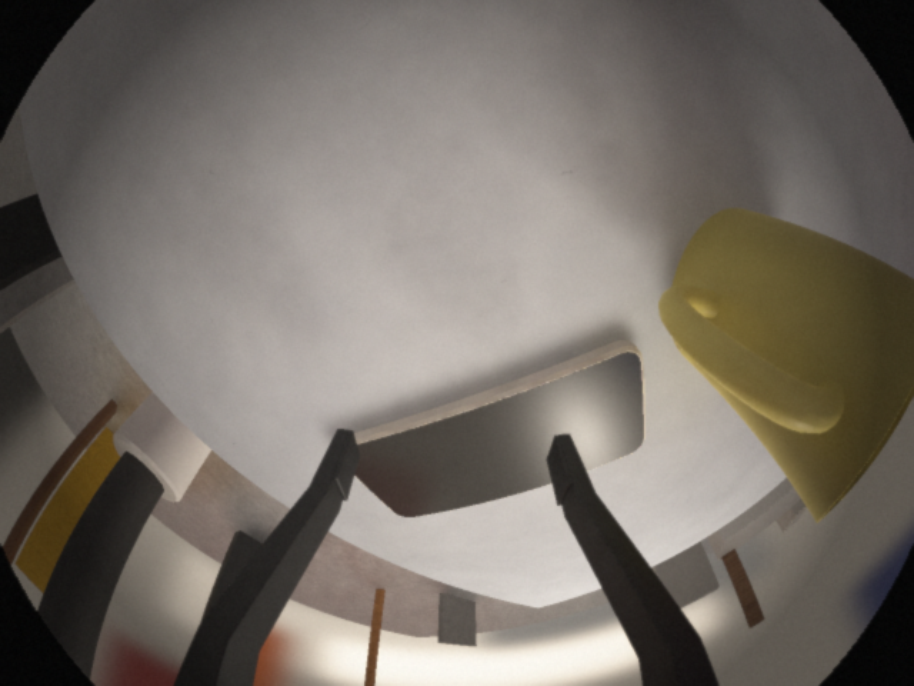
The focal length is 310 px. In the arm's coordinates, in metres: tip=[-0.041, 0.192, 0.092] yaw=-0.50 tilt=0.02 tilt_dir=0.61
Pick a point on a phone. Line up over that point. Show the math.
Phone: pixel (507, 435)
Going straight down, the gripper lands at: (454, 386)
Offset right in the image ≈ 0.024 m
Offset up in the image ≈ -0.020 m
Image right, in the arm's axes = (cos(yaw), sin(yaw)) = (cos(-0.50), sin(-0.50)) = (0.878, -0.479)
Image up, in the arm's axes = (-sin(yaw), cos(yaw)) = (0.479, 0.878)
Move = offset right × image right + offset up × image up = 0.024 × (0.878, -0.479) + (-0.020) × (0.479, 0.878) = (0.011, -0.029) m
New position = tip + move = (-0.041, 0.192) + (0.011, -0.029) = (-0.030, 0.163) m
Length of the move = √(0.011² + (-0.029)²) = 0.031 m
Lined up to begin with (within 0.02 m)? 0.031 ≥ 0.02, so no
